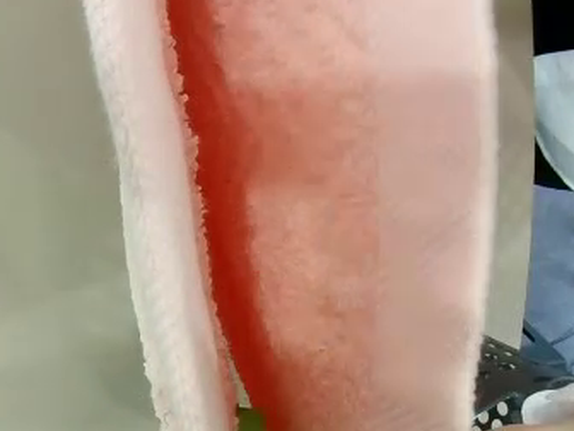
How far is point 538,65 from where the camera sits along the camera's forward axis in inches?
23.16

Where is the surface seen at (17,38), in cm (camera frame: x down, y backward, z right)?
(-13.3, -40.5, -18.9)

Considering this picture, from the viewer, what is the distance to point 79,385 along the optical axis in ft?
1.573

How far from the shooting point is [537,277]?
1.797 metres

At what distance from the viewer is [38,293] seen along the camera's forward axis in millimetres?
452

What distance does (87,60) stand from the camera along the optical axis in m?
0.427

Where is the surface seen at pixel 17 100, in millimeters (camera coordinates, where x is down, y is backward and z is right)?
(-88, -415, -192)

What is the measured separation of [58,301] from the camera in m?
0.459

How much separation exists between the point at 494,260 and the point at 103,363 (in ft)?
1.248

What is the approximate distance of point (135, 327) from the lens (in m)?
0.484

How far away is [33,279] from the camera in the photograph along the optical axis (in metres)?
0.448

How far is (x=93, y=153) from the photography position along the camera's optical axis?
0.443 metres

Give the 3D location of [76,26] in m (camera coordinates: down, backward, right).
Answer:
(-0.141, -0.418, -0.149)
